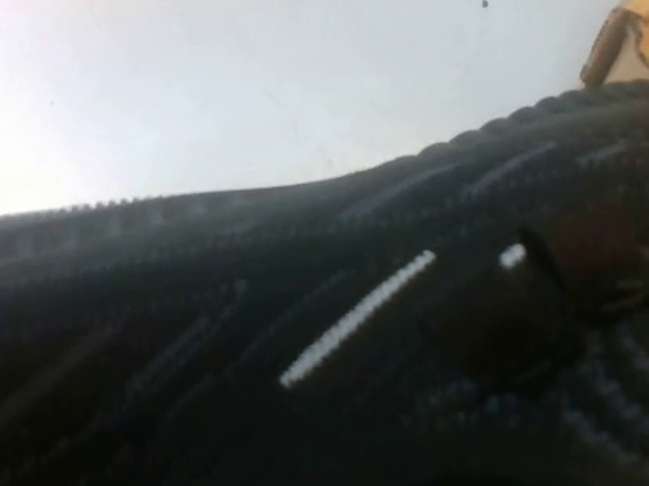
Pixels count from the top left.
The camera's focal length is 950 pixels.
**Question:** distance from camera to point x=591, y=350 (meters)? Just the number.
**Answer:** 0.087

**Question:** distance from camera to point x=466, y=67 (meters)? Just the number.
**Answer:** 0.376

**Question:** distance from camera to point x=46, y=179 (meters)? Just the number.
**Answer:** 0.388

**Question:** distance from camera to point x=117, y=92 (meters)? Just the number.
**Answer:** 0.391

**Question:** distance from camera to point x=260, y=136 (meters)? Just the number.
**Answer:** 0.381

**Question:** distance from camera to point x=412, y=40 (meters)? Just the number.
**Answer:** 0.380

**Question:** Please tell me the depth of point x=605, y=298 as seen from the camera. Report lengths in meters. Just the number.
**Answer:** 0.092

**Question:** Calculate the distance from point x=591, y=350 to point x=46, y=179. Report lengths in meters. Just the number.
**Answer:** 0.333

